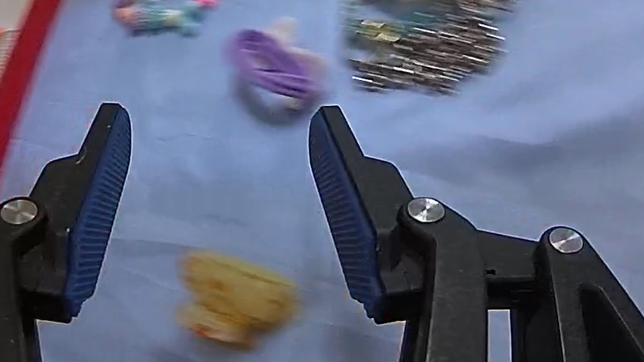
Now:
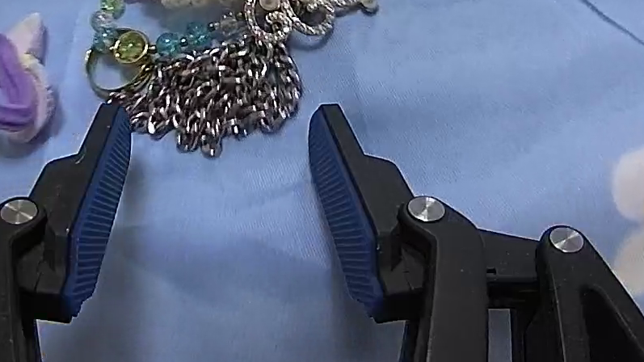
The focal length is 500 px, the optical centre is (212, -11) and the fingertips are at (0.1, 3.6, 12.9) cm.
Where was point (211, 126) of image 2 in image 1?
[448, 75]
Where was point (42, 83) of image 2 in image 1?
[319, 62]
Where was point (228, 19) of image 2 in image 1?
[443, 6]
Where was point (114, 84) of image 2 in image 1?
[365, 59]
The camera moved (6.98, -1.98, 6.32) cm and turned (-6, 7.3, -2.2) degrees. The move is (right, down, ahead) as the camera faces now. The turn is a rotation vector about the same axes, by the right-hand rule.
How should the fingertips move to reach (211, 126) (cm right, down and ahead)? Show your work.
In image 1: (448, 75)
Lens distortion: too large to triangulate
Estimated depth ≈ 13.1 cm
Right of the camera = (x - centre x) · depth / focal length = (211 - 212) · 13.1 / 500 = 0.0 cm
Down from the camera = (y - centre y) · depth / focal length = (126 - (-11)) · 13.1 / 500 = 3.6 cm
From the fingertips = (right, down, depth) - fingertips = (0.0, 3.6, 13.1) - (0.1, 3.6, 12.9) = (-0.1, 0.0, 0.2) cm
Between the fingers? yes
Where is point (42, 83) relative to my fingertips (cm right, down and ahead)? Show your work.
In image 1: (319, 62)
Lens distortion: small
Corrected for the turn = (319, 62) rotated by (6, -7.3, 2.2) degrees = (251, 11)
Shift in x = 251 - 42 = 209 px
Pixels from centre = 251 - 212 = 39 px
Depth = (focal length · move right - pixels from centre · move ahead) / shift = (500 · 6.98 - 39 · 6.32) / 209 = (3490 - 246.48) / 209 = 3243.52 / 209 = 15.5 cm
Right of the camera ≈ -5.6 cm
Down from the camera ≈ 3.1 cm
From the fingertips = (right, down, depth) - fingertips = (-5.6, 3.1, 15.5) - (0.1, 3.6, 12.9) = (-5.7, -0.5, 2.6) cm
Between the fingers? no
